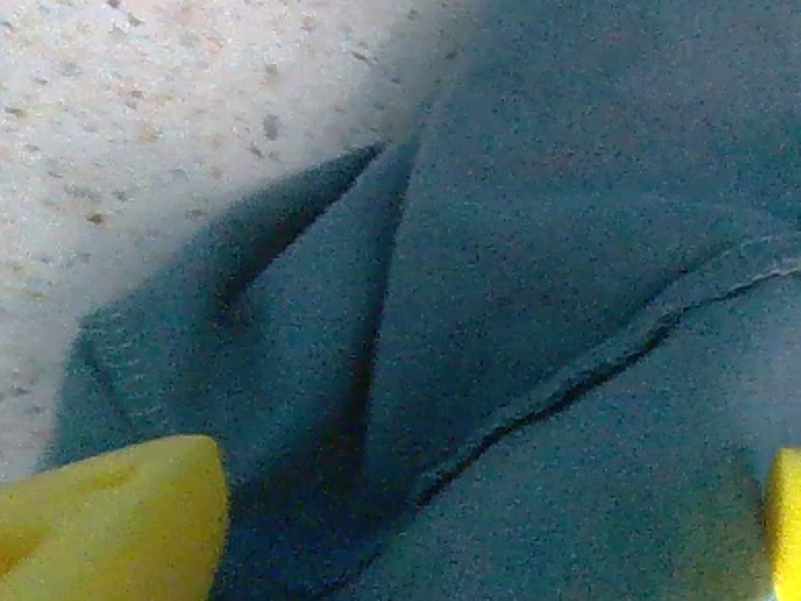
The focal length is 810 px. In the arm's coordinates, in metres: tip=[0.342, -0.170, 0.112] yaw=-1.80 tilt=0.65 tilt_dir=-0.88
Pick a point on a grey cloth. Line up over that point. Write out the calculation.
Grey cloth: pixel (773, 170)
Spot straight below the gripper: (491, 486)
Error right in the picture ≈ 0.051 m
Error up in the picture ≈ 0.038 m
Picture right, in the arm's axes = (cos(yaw), sin(yaw)) = (cos(-1.80), sin(-1.80)) = (-0.227, -0.974)
Picture up, in the arm's axes = (-sin(yaw), cos(yaw)) = (0.974, -0.227)
Move = error right · picture right + error up · picture up = 0.051 · (-0.227, -0.974) + 0.038 · (0.974, -0.227) = (0.025, -0.058) m
Goal = tip + move = (0.342, -0.170) + (0.025, -0.058) = (0.367, -0.228) m
Distance to move = √(0.025² + (-0.058)²) = 0.063 m
Lined up to begin with (within 0.02 m)? 0.063 ≥ 0.02, so no
